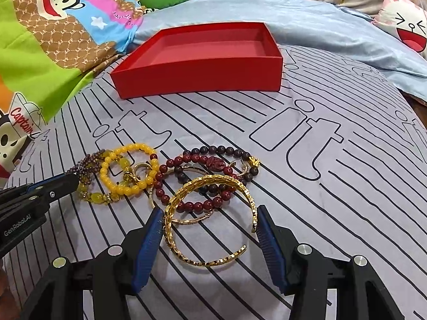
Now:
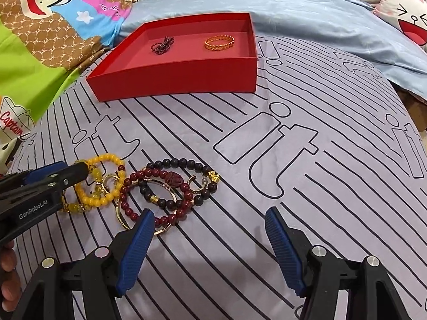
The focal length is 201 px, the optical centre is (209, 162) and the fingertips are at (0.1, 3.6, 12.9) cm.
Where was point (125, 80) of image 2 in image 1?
[151, 76]
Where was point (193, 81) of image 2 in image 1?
[220, 79]
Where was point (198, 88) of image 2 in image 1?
[225, 86]
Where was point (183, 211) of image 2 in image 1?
[229, 194]
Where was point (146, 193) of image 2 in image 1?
[185, 180]
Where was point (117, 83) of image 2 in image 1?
[142, 79]
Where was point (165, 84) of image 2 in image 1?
[192, 81]
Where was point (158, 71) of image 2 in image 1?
[185, 67]
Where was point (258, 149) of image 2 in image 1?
[291, 138]
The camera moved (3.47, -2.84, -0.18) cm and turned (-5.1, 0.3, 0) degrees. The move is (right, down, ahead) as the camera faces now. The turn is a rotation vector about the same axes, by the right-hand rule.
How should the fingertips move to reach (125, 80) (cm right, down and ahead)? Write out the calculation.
Match in image 1: (151, 76)
Lens distortion: noticeable, but triangulation still works here
With the camera's turn undone = (151, 76) rotated by (5.1, -0.3, 0) degrees = (147, 54)
Disparity in y = 54 - 80 = -26 px
Pixels from centre = 54 - 162 = -108 px
Depth = (focal length * move down - pixels from centre * move ahead) / disparity = (201 * (-2.84) - (-108) * (-0.18)) / (-26) = (-570.84 - 19.44) / (-26) = -590.28 / (-26) = 22.7 cm
Right of the camera ≈ -10.8 cm
Down from the camera ≈ -10.6 cm
Offset = (right, down, depth) - fingertips = (-10.8, -10.6, 22.7) - (0.1, 3.6, 12.9) = (-10.9, -14.2, 9.8) cm
Would closing now pinch that exact spot? no
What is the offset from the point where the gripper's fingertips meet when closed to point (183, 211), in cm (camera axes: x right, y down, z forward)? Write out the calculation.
Match in image 1: (229, 194)
Lens distortion: small
With the camera's turn undone = (229, 194) rotated by (5.1, -0.3, 0) degrees = (228, 176)
Disparity in x = 228 - 183 = 45 px
Pixels from centre = 228 - 209 = 19 px
Depth = (focal length * move right - pixels from centre * move ahead) / disparity = (201 * 3.47 - 19 * (-0.18)) / 45 = (697.47 - (-3.42)) / 45 = 700.89 / 45 = 15.6 cm
Right of the camera ≈ -2.0 cm
Down from the camera ≈ 4.0 cm
Offset = (right, down, depth) - fingertips = (-2.0, 4.0, 15.6) - (0.1, 3.6, 12.9) = (-2.1, 0.4, 2.7) cm
Would closing now pinch that exact spot? no
